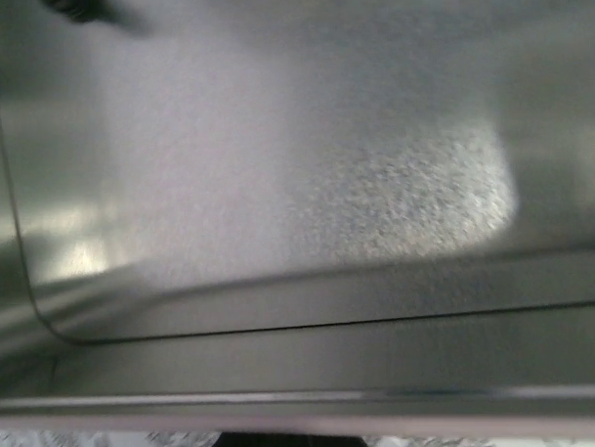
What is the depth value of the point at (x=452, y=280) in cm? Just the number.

11.8

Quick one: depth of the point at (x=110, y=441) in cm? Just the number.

13.4

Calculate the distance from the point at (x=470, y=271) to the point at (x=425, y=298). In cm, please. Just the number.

1.4

